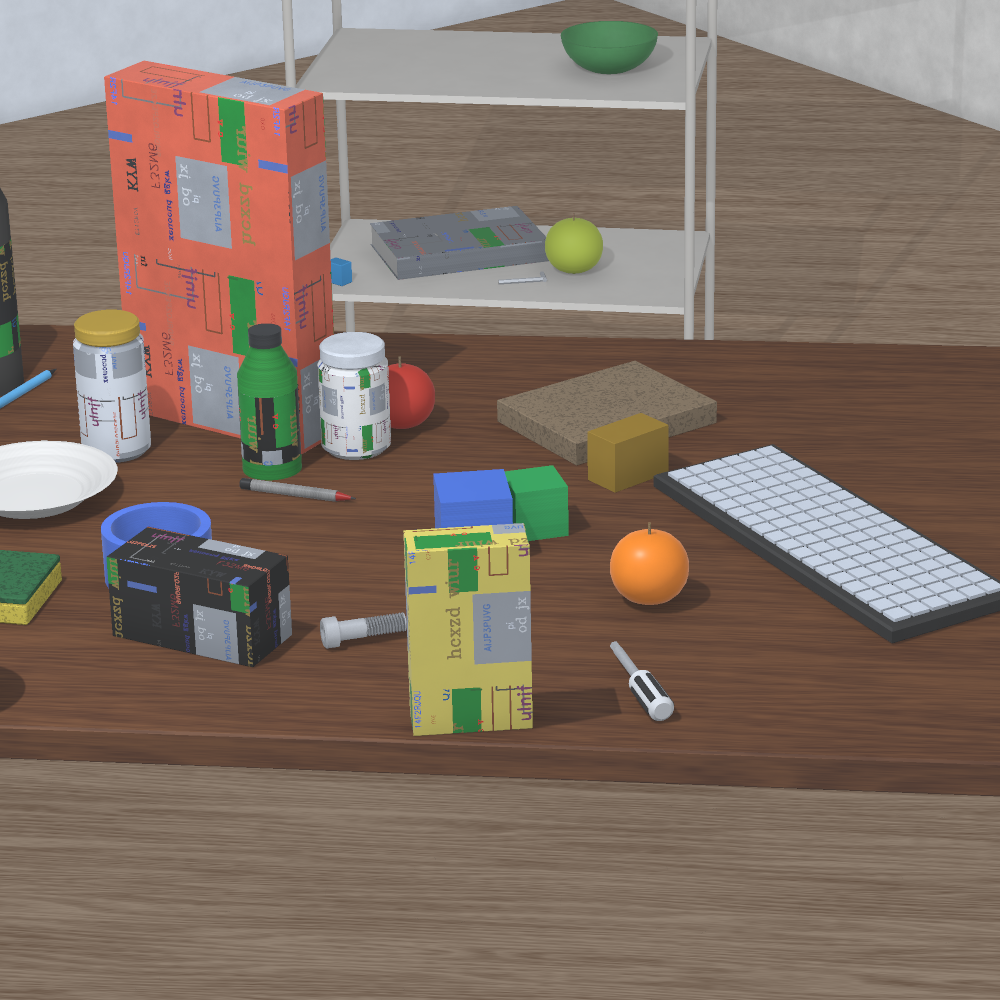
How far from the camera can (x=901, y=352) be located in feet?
9.925

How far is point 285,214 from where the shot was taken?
2731 millimetres

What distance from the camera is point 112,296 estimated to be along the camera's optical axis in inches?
197.70

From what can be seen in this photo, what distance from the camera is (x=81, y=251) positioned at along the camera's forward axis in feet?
17.125

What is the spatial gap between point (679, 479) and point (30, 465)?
59.4cm

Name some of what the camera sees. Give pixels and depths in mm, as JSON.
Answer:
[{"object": "box", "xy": [219, 233], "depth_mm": 2783}]

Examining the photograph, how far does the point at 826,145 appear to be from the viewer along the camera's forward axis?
5.660 m

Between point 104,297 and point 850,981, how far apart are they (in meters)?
2.264

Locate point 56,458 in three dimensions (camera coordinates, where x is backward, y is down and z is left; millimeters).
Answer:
(-2799, -38, 406)

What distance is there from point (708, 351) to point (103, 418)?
2.047 feet

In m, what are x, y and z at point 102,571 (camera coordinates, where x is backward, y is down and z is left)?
(-2.612, 0.061, 0.340)

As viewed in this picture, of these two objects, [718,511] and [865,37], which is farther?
[865,37]

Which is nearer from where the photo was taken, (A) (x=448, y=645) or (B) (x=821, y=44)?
(A) (x=448, y=645)

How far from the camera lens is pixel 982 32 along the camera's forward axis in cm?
568.6

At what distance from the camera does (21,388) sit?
296.4cm

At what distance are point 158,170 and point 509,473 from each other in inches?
17.48

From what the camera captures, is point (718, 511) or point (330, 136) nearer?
point (718, 511)

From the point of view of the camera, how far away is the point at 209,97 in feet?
8.956
